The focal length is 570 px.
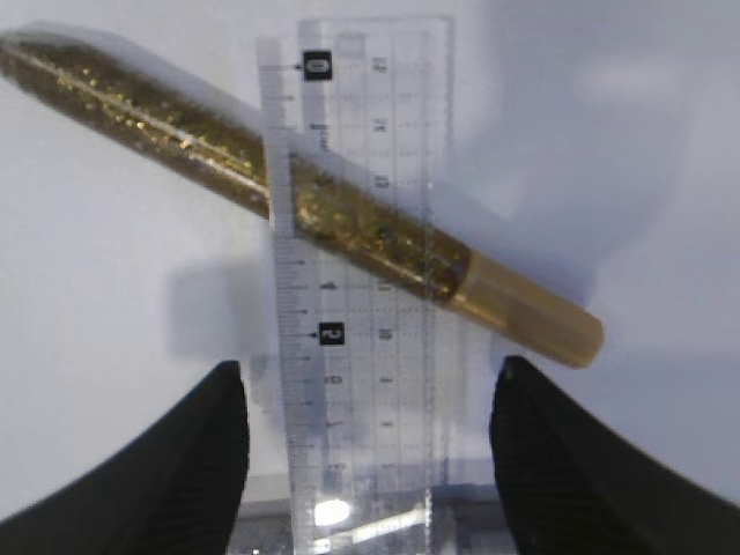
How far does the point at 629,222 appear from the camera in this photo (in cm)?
12.0

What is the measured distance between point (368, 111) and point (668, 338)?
0.083 m

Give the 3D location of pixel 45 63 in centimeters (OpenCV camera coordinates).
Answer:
(-5.8, -3.4, 10.1)

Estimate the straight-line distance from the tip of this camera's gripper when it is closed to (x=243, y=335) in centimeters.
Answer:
3.0

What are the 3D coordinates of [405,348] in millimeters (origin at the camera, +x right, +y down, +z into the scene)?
(7, 19, 118)

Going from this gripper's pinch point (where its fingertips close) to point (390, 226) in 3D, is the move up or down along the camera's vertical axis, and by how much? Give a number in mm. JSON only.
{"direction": "up", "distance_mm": 31}

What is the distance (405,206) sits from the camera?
0.364 ft

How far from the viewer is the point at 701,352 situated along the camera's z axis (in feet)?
0.418

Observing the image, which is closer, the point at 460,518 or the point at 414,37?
the point at 414,37

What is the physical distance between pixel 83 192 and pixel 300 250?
0.161ft

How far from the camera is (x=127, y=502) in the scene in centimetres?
7.0

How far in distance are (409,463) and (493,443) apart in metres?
0.021

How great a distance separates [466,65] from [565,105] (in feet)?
0.071

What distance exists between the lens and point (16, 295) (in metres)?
0.127

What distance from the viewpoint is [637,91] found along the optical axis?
0.113m

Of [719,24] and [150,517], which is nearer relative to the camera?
[150,517]

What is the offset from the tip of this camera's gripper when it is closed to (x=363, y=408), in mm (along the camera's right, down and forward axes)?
(-1, 7, 0)

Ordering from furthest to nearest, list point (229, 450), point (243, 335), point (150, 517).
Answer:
point (243, 335)
point (229, 450)
point (150, 517)

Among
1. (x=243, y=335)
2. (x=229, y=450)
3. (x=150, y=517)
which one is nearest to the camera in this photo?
(x=150, y=517)

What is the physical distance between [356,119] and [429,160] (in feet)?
0.058

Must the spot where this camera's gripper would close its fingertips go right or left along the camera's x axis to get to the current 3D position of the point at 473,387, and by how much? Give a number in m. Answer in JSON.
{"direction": "right", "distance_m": 0.024}

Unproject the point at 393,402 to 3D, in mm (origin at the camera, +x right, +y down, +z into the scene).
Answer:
(5, 32, 122)

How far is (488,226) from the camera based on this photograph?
4.74 inches

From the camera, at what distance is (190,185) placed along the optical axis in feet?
0.393

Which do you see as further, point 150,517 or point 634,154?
point 634,154

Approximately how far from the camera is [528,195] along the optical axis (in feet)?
0.390

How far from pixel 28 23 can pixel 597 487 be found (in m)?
0.128
